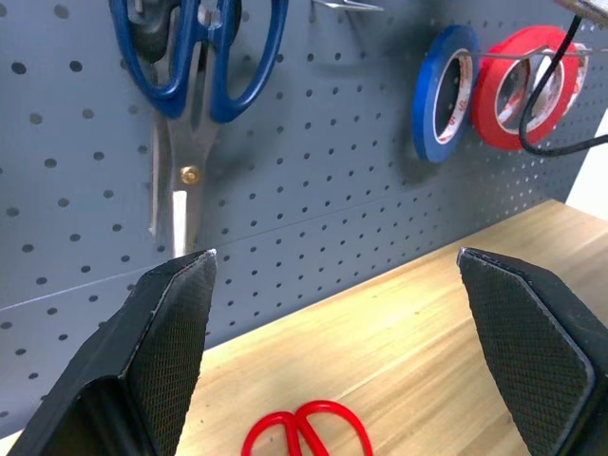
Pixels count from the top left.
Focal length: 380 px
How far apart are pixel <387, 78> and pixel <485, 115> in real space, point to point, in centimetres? 12.3
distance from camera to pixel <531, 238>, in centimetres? 49.4
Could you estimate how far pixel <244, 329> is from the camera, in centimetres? 37.7
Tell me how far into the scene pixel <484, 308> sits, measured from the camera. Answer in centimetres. 9.0
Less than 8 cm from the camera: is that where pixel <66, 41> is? No
